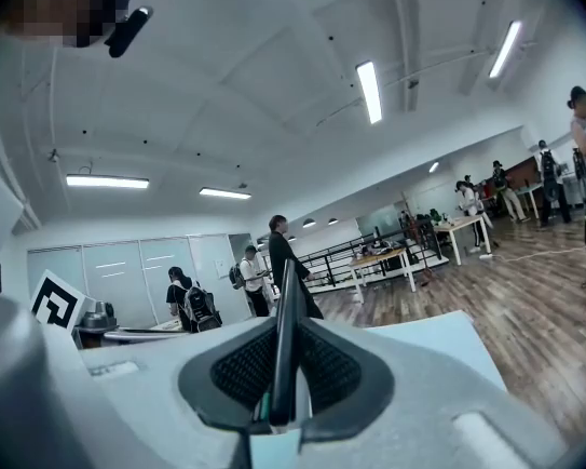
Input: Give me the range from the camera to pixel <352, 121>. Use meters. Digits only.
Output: 3.10
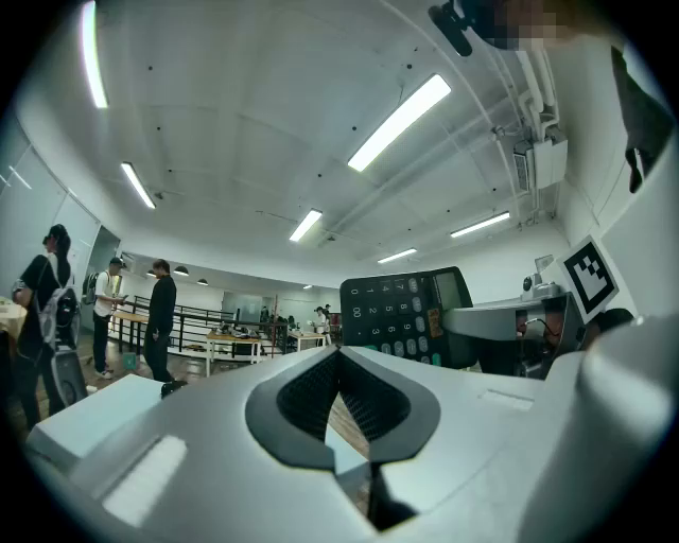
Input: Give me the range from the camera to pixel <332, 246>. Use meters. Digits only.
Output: 5.05
